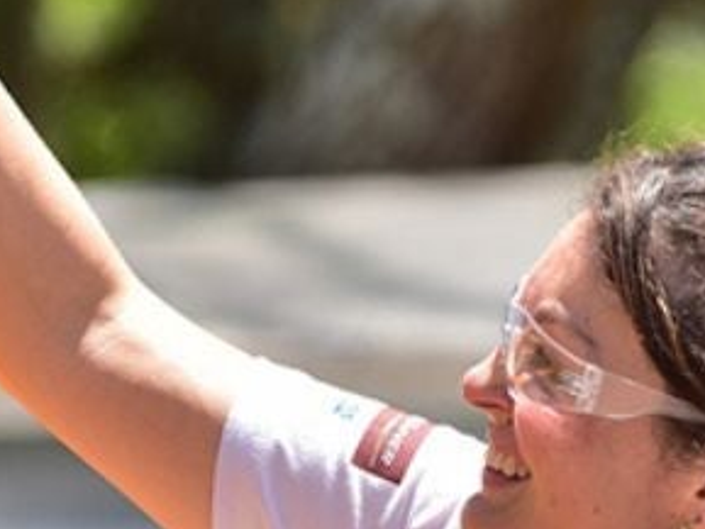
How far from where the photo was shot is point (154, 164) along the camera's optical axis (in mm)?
21011

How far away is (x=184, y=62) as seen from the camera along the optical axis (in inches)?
796

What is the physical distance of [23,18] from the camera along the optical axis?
20462 millimetres

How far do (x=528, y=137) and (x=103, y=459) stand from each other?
13.3 m

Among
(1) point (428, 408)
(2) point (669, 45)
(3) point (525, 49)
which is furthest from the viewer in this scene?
(2) point (669, 45)

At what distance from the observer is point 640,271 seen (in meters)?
5.14

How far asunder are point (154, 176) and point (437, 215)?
16.8 ft

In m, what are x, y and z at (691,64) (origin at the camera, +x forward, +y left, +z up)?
(26.87, -1.44, 0.85)

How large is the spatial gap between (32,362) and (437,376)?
7407mm

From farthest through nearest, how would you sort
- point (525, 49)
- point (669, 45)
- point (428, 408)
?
point (669, 45)
point (525, 49)
point (428, 408)

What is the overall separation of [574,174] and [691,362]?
11.8m

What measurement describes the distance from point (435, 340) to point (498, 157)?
227 inches

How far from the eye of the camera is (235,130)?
19.4 metres

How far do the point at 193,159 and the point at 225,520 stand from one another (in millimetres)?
14261

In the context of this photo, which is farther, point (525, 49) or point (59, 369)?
point (525, 49)

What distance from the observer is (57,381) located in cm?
536

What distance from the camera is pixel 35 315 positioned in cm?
533

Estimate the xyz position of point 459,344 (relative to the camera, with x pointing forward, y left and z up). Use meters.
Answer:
(12.76, -0.22, -0.16)

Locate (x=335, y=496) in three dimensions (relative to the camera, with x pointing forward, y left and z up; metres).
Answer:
(5.45, 0.01, -0.20)

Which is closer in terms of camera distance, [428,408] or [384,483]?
[384,483]

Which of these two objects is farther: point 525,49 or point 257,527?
point 525,49

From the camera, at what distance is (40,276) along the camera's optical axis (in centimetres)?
532

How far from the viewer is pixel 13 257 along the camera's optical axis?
17.4 feet
